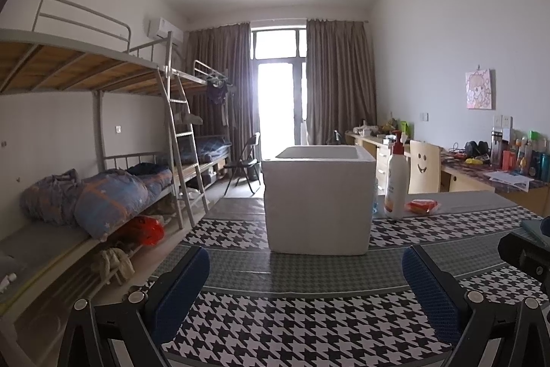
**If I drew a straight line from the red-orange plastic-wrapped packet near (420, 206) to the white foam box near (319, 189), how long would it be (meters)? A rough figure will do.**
Approximately 0.32 meters

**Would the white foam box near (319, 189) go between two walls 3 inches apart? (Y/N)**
N

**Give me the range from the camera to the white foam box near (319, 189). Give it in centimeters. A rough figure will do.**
Approximately 35 centimeters

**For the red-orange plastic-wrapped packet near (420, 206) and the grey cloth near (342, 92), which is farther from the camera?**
The grey cloth

